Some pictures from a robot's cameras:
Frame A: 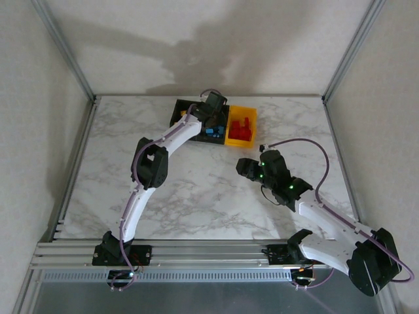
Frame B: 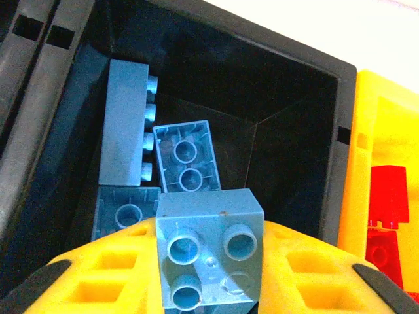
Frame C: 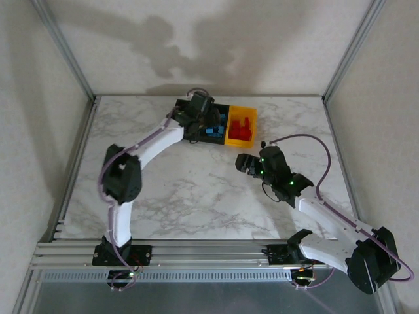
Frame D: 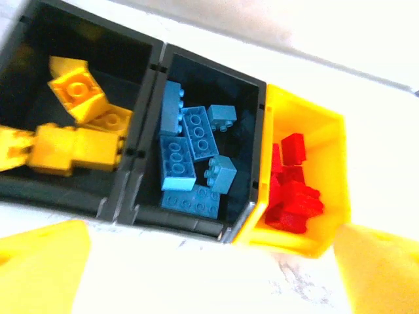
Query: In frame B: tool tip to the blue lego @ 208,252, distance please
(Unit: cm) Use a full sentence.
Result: Measured at the fingertips, my distance to the blue lego @ 208,252 is 1.5 cm.
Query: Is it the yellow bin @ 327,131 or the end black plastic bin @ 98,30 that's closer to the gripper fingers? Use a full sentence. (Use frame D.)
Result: Between the end black plastic bin @ 98,30 and the yellow bin @ 327,131, the end-of-arm tool is nearest to the end black plastic bin.
